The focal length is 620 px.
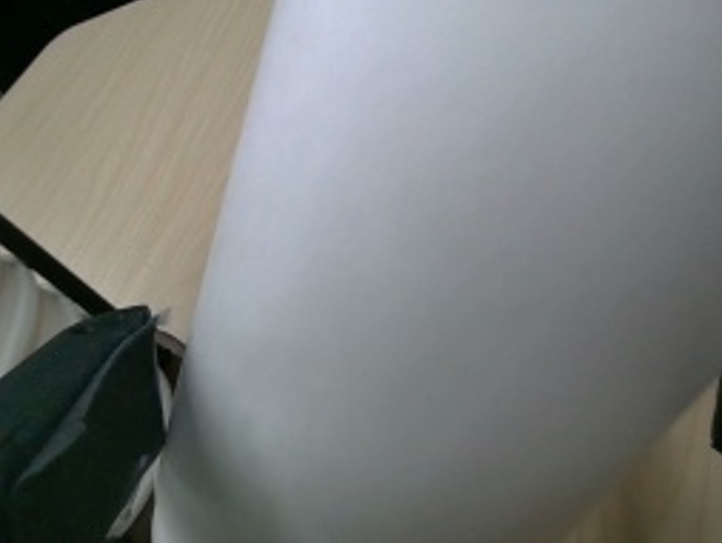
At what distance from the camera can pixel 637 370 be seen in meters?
0.065

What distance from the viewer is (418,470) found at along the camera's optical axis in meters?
0.071

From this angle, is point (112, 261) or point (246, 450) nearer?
point (246, 450)

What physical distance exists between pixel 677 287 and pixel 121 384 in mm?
65

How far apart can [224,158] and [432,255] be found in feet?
0.857

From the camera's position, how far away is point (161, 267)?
272 mm

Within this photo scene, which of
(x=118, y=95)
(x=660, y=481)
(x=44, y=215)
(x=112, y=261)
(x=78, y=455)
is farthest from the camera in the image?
(x=118, y=95)

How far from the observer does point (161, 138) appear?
1.151 feet

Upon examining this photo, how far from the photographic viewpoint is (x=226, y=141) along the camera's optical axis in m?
0.316

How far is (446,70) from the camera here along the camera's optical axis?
0.054m

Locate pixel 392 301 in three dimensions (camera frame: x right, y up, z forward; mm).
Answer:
(3, -3, 64)

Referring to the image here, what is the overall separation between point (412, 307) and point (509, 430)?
0.060ft

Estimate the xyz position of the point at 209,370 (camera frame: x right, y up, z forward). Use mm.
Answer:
(-20, -13, 81)

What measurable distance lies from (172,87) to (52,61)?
223mm

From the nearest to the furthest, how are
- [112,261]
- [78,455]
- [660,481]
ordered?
[78,455]
[660,481]
[112,261]

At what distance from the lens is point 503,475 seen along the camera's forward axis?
7.1 centimetres

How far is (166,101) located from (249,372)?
0.340 m

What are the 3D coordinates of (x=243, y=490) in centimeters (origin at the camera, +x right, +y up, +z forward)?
(-1.5, -2.9, 8.1)

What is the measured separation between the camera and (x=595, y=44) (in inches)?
1.98

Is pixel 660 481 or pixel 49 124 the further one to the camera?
pixel 49 124

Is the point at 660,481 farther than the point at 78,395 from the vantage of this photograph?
Yes

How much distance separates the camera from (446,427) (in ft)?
0.223
